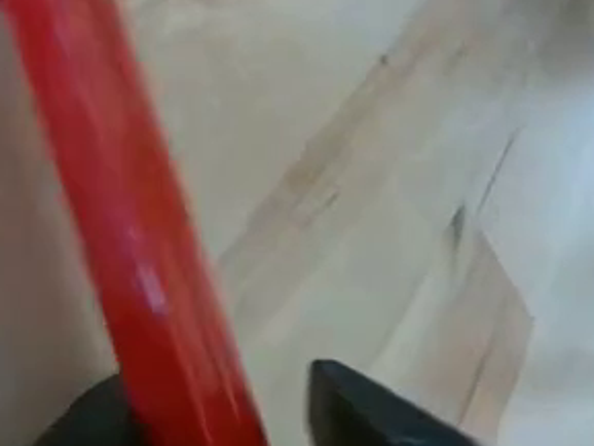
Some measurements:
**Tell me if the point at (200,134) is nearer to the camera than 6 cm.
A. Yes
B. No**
B.

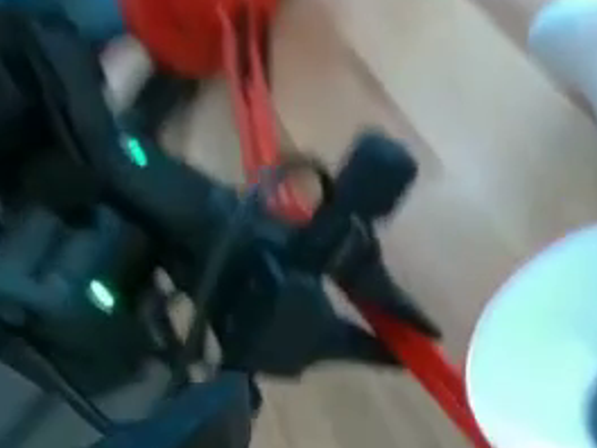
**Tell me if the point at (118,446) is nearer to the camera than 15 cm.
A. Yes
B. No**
A.

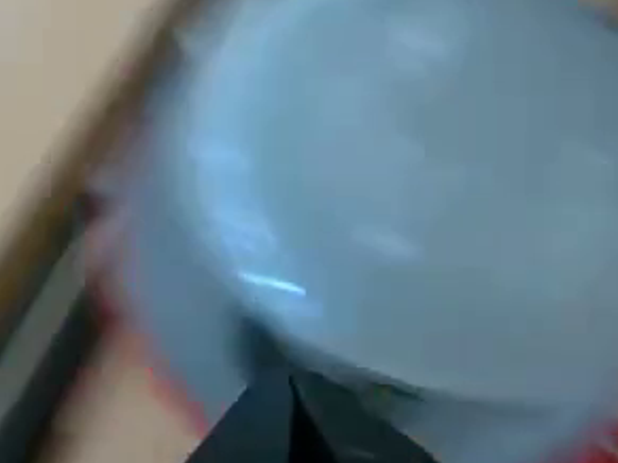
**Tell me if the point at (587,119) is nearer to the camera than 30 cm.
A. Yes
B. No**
A.

